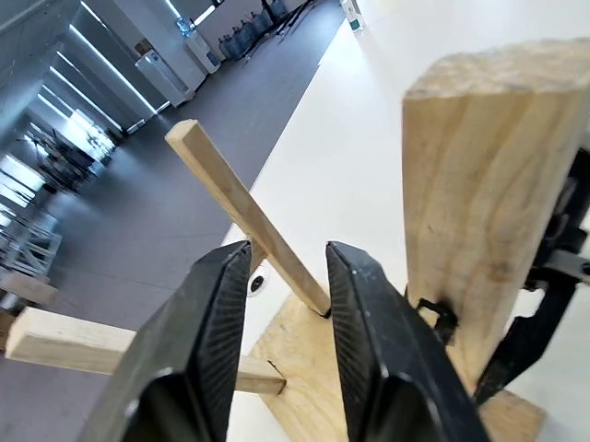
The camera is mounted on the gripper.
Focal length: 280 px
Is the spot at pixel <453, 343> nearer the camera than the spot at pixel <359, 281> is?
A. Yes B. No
B. No
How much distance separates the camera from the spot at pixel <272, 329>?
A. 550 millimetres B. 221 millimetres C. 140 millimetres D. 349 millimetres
D. 349 millimetres
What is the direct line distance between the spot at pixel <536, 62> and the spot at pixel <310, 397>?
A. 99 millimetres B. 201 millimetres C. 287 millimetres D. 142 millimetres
C. 287 millimetres
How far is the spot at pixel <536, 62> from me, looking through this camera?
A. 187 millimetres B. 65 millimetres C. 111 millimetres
B. 65 millimetres
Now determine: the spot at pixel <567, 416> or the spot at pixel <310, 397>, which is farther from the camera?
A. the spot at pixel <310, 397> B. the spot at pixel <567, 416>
A. the spot at pixel <310, 397>
